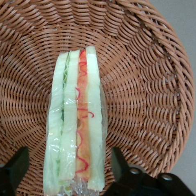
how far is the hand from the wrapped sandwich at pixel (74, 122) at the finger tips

Something like 0.042 m.

